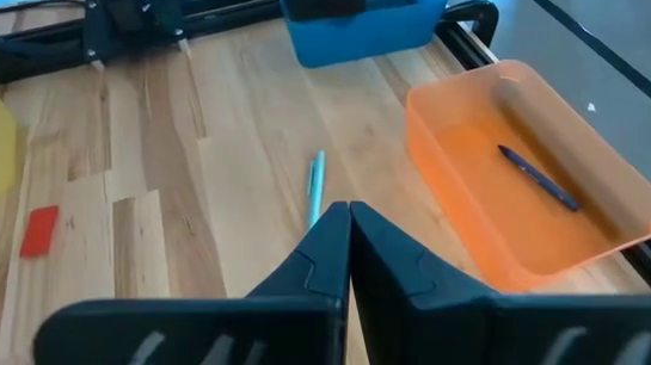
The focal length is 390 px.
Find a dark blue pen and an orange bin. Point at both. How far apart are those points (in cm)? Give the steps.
Dark blue pen: at (511, 155), depth ≈ 37.8 cm
Orange bin: at (490, 107), depth ≈ 40.3 cm
Gap in the image plane ≈ 5.1 cm
Depth gap = 40.3 − 37.8 = 2.5 cm
Distance = √(gap in the image plane² + depth gap²) = √(5.1² + 2.5²) = 5.7 cm
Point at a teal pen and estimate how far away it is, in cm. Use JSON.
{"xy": [317, 164], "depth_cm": 38.3}
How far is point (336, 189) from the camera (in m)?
0.371
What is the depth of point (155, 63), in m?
0.489
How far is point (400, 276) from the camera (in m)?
0.065
